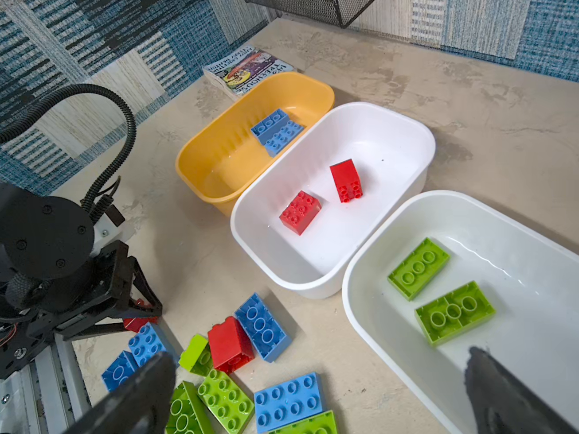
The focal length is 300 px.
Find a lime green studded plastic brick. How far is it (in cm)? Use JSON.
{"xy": [462, 308], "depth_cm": 28.0}
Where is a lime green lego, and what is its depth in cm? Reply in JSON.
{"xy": [228, 403], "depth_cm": 29.9}
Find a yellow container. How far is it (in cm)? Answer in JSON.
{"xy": [223, 158], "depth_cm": 51.6}
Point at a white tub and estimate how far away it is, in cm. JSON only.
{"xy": [388, 143], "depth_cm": 42.4}
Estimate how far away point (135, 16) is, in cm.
65.0
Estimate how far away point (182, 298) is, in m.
0.394
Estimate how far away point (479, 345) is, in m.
0.279
